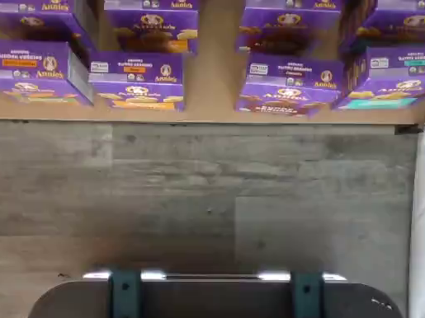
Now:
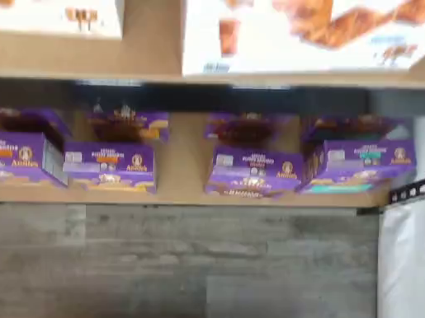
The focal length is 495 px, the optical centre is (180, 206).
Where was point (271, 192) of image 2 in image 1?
[306, 106]
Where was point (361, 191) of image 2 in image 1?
[402, 106]
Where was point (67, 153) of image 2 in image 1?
[92, 64]
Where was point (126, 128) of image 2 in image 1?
[153, 39]
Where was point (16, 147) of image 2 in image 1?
[41, 57]
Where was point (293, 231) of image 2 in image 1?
[326, 151]
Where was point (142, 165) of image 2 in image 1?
[171, 76]
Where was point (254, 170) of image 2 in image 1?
[290, 79]
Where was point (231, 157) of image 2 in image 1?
[266, 66]
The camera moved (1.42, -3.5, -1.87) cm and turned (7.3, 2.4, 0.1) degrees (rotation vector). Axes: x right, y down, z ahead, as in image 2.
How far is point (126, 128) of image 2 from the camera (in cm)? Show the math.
Same point in image 1: (153, 39)
Lens distortion: small
Corrected for the turn = (153, 39) rotated by (-7.3, -2.4, -0.1) degrees = (133, 106)
Disparity in y = 106 - 128 = -22 px
Pixels from centre = 106 - 206 = -100 px
Depth = (focal length * move down - pixels from centre * move ahead) / disparity = (495 * (-3.5) - (-100) * (-1.87)) / (-22) = (-1732.5 - 187) / (-22) = -1919.5 / (-22) = 87.2 cm
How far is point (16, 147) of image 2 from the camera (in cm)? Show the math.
Same point in image 1: (41, 57)
Lens distortion: small
Corrected for the turn = (41, 57) rotated by (-7.3, -2.4, -0.1) degrees = (23, 122)
Disparity in y = 122 - 147 = -25 px
Pixels from centre = 122 - 206 = -84 px
Depth = (focal length * move down - pixels from centre * move ahead) / disparity = (495 * (-3.5) - (-84) * (-1.87)) / (-25) = (-1732.5 - 157.08) / (-25) = -1889.58 / (-25) = 75.6 cm
